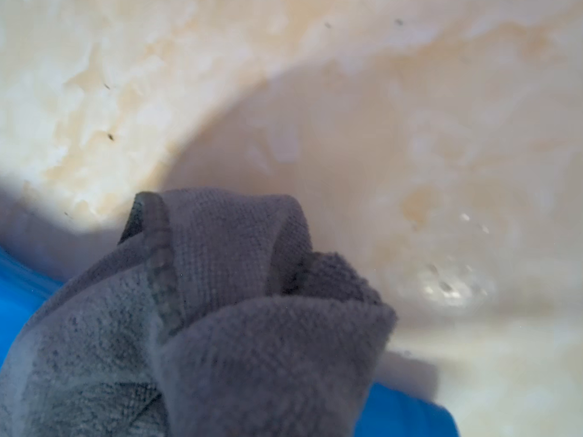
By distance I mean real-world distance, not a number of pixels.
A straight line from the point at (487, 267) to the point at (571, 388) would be 5.0 cm long.
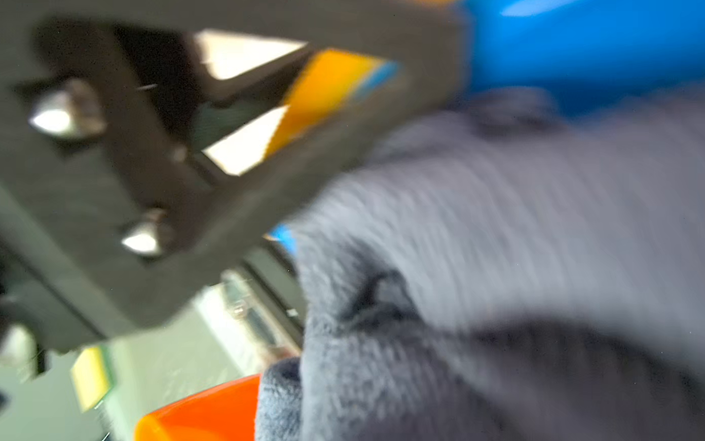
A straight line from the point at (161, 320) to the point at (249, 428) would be 17.0 cm long.
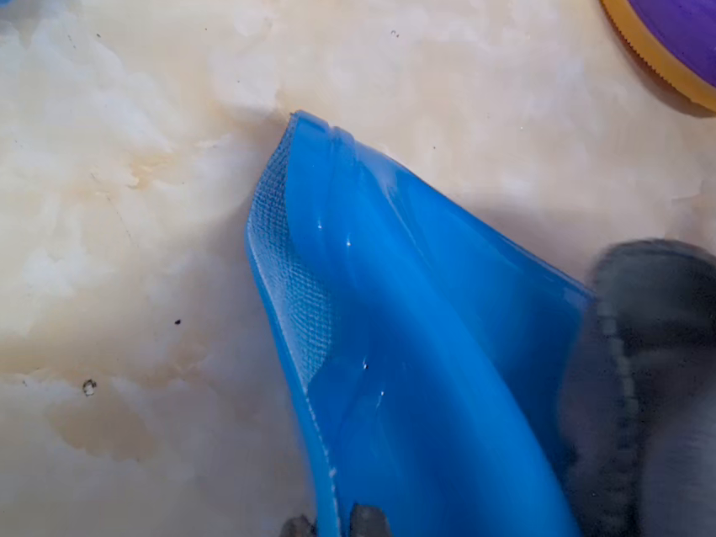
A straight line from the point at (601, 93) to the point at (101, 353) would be 23.1 cm long.
